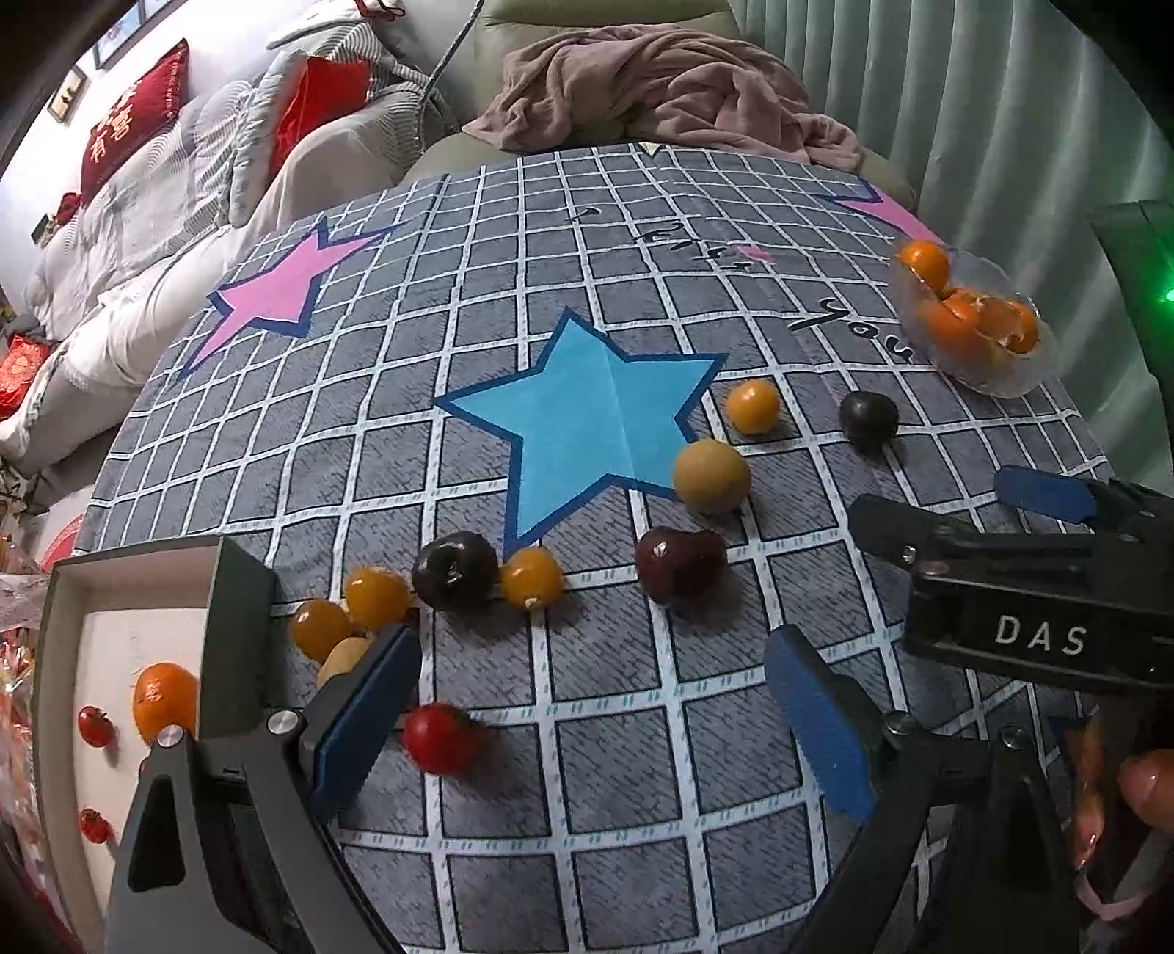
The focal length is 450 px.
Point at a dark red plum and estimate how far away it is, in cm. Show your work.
Pixel: (678, 561)
Opposite edges: (635, 565), (726, 565)
Span in the image = 726 - 635 = 91 px
Real span ≈ 2.8 cm
Depth = focal length · real span / span in the image = 450 · 2.8 / 91 = 13.8 cm
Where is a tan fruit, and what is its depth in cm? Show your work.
Pixel: (712, 475)
Opposite edges: (672, 481), (751, 475)
Span in the image = √((751 - 672)² + (481 - 475)²) = 79 px
Real span ≈ 2.7 cm
Depth = focal length · real span / span in the image = 450 · 2.7 / 79 = 15.4 cm
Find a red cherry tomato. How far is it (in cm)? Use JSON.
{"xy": [439, 738], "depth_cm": 10.8}
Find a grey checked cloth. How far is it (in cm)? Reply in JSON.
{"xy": [602, 734], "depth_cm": 12.4}
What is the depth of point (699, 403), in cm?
18.8
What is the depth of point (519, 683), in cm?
13.4
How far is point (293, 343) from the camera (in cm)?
23.8
